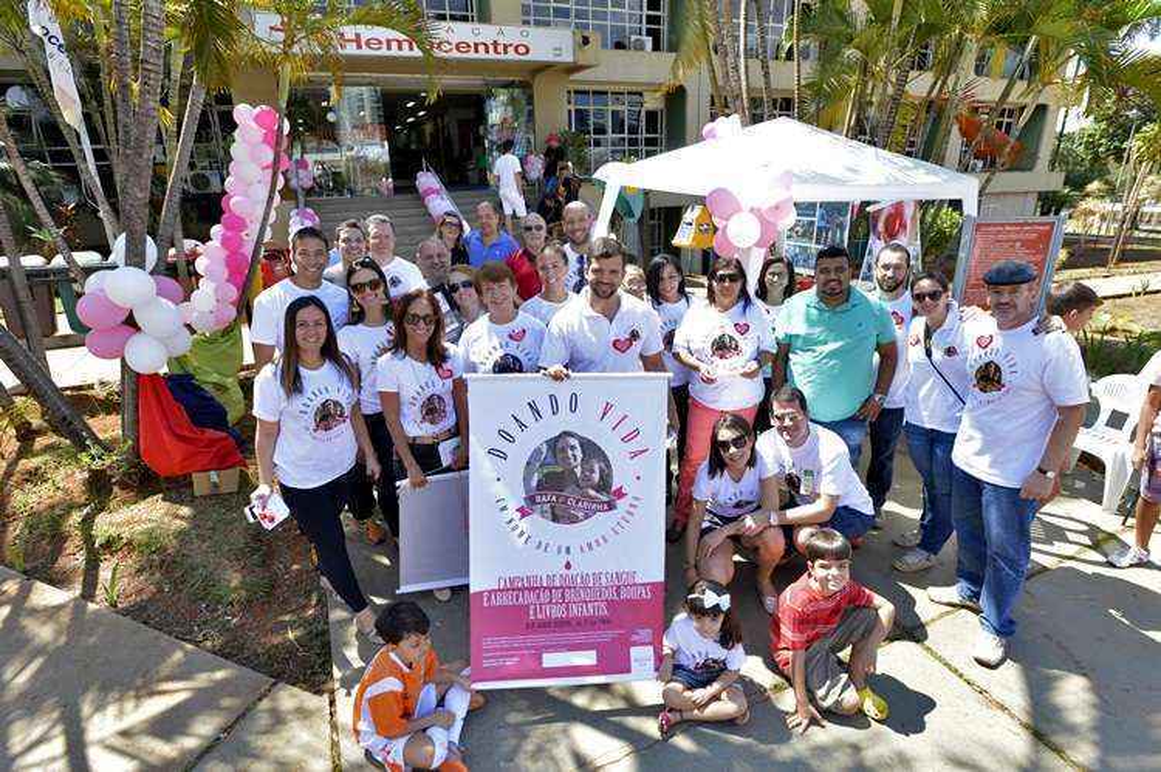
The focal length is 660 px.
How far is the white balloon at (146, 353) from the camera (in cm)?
397.3
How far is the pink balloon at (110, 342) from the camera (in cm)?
400.4
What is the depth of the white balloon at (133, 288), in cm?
384.2
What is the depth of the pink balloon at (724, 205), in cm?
453.1
